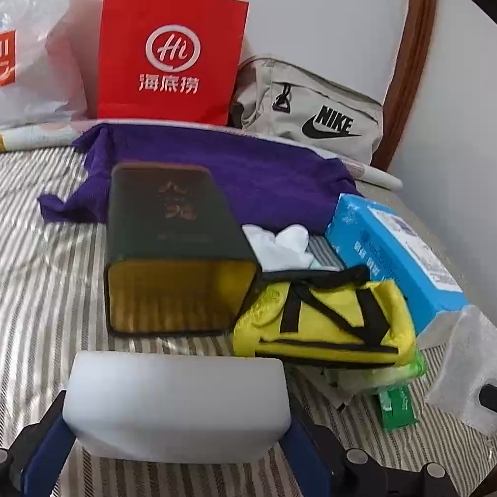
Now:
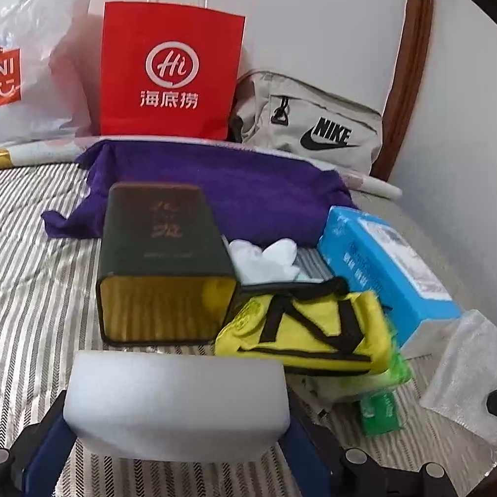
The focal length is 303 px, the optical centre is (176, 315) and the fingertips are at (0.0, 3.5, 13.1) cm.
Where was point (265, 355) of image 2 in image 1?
[287, 347]
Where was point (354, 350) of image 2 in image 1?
[380, 341]
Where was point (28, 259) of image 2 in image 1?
[23, 245]
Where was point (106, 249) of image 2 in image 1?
[114, 232]
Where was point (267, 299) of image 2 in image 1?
[284, 287]
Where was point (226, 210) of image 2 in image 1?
[231, 195]
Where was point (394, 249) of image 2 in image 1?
[406, 239]
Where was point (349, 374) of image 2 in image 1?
[373, 367]
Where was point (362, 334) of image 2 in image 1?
[388, 324]
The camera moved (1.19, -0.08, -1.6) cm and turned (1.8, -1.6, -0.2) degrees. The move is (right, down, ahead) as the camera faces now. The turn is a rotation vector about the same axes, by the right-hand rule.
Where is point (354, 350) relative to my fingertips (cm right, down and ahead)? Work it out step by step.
Match in image 1: (380, 341)
Lens distortion: too large to triangulate
Estimated depth ≈ 14.2 cm
Right of the camera ≈ 9.6 cm
Down from the camera ≈ 1.9 cm
Offset = (right, down, depth) - fingertips = (9.6, 1.9, 14.2) - (0.0, 3.5, 13.1) = (9.6, -1.6, 1.1) cm
If I closed now, would that point be between the fingertips? no
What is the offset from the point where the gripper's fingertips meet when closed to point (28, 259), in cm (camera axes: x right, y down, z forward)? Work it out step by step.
Match in image 1: (23, 245)
Lens distortion: too large to triangulate
Estimated depth ≈ 24.7 cm
Right of the camera ≈ -13.4 cm
Down from the camera ≈ -5.1 cm
Offset = (right, down, depth) - fingertips = (-13.4, -5.1, 24.7) - (0.0, 3.5, 13.1) = (-13.4, -8.6, 11.6) cm
If I closed now, would that point be between the fingertips? no
